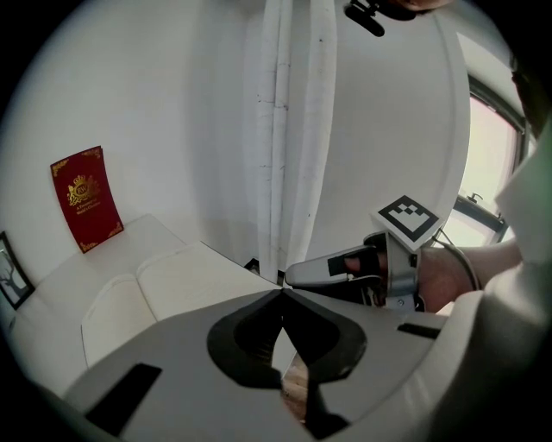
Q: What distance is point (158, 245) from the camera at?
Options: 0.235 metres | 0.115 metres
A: 0.235 metres
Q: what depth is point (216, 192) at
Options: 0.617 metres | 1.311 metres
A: 0.617 metres
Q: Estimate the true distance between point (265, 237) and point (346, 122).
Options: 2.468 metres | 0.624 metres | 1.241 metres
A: 0.624 metres
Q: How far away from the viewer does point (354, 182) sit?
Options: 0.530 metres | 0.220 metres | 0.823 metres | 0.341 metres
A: 0.530 metres
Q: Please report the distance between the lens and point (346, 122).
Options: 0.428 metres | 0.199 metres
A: 0.428 metres
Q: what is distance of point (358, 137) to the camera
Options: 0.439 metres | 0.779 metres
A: 0.439 metres
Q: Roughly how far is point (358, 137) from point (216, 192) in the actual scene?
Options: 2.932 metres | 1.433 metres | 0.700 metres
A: 0.700 metres
